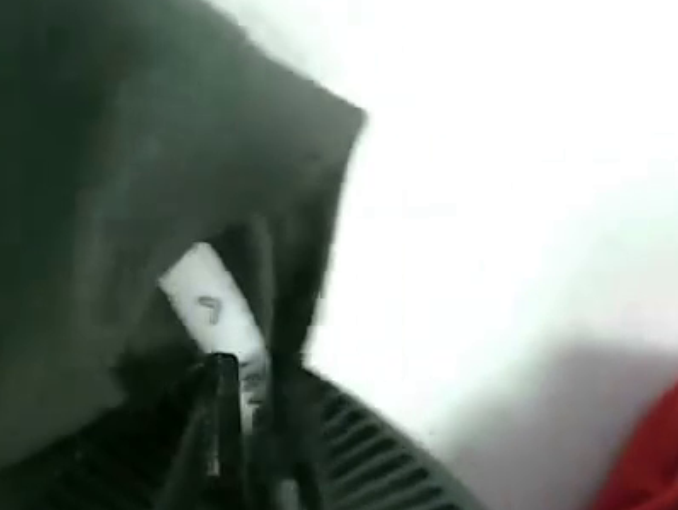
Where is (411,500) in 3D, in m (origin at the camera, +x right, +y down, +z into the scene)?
(0.009, 0.031, 0.097)

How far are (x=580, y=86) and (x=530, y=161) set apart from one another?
0.015m

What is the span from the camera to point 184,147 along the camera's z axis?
0.402 ft

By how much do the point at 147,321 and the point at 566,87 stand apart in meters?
0.082

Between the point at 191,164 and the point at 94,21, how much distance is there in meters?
0.026

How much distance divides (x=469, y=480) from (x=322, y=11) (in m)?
0.088

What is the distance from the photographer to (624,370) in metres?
0.146

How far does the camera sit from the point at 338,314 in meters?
0.134

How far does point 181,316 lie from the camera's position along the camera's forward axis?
0.427 feet

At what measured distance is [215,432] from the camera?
0.406ft

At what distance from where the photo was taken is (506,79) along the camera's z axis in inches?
5.23

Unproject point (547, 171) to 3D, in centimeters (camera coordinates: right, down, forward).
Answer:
(3.6, -1.4, 13.7)

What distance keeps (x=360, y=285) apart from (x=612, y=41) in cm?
5.9

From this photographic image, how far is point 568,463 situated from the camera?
0.147m

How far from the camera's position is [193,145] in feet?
0.403

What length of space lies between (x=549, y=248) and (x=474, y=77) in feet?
0.108

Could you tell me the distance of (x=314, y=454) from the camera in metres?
0.107

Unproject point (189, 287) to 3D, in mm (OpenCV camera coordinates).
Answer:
(-25, 5, 128)
